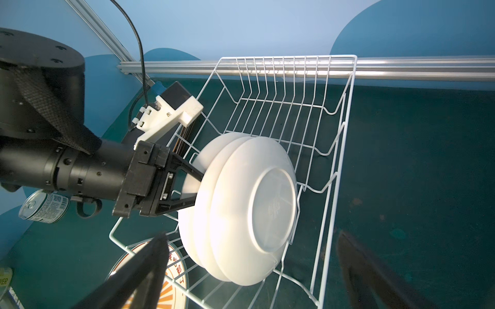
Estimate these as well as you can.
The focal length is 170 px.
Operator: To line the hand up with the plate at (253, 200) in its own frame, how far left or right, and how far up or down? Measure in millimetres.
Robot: right by 8 and down by 75
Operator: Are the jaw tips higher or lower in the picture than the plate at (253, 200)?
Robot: lower
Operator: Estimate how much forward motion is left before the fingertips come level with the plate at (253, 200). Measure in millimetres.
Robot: 103
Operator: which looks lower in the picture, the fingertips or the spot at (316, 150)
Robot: the fingertips
